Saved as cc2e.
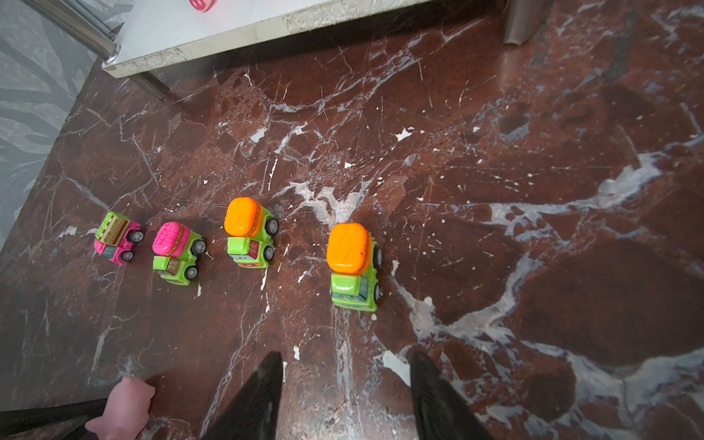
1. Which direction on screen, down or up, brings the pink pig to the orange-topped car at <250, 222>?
Up.
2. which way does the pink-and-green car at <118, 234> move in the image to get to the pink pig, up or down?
Down.
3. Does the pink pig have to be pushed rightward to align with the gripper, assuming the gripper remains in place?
Yes.
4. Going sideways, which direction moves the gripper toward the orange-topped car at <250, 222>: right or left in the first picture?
Left.
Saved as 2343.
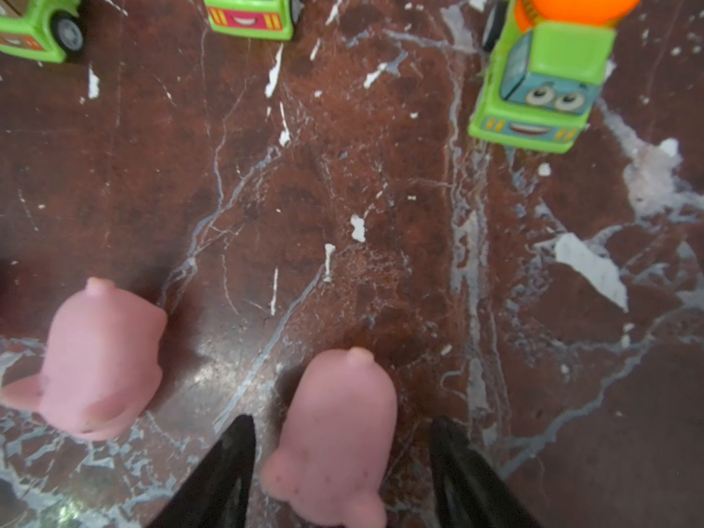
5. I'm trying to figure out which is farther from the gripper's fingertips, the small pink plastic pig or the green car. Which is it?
The green car.
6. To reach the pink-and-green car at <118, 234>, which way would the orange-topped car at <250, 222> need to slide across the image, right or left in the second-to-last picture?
Left.
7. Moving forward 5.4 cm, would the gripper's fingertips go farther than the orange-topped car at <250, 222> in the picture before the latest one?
No.
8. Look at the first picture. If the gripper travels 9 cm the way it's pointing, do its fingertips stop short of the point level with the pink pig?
No.
